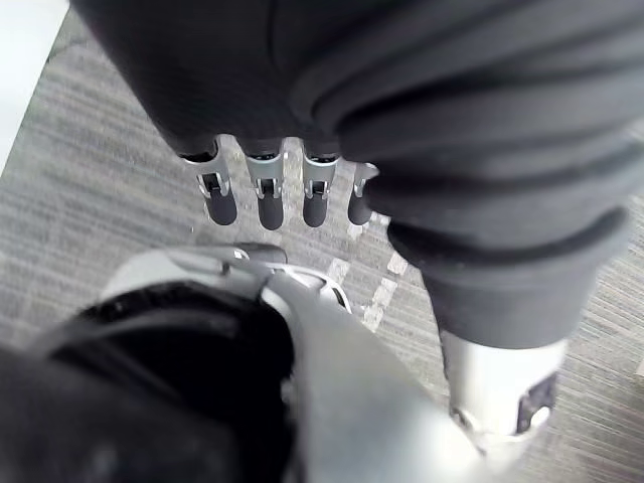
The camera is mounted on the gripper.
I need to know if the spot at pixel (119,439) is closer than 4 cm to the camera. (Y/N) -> N.
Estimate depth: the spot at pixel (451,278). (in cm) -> 7.1 cm.
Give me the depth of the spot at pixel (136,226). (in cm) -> 62.1 cm.
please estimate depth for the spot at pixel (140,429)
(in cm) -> 8.3 cm.
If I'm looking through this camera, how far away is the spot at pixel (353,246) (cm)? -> 68.7 cm.
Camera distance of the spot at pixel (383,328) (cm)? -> 73.5 cm.
